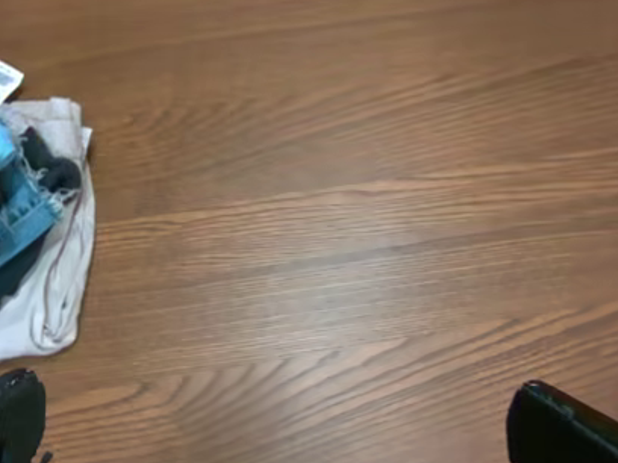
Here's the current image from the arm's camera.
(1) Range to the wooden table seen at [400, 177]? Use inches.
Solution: About 20.9 in.
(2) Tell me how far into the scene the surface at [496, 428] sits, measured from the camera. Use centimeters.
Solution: About 46.0 cm.
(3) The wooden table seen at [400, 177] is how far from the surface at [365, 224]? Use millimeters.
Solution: About 67 mm.
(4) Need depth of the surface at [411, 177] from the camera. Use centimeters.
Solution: About 53.2 cm.
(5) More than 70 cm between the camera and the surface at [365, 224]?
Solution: No.
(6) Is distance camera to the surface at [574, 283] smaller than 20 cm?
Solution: No.
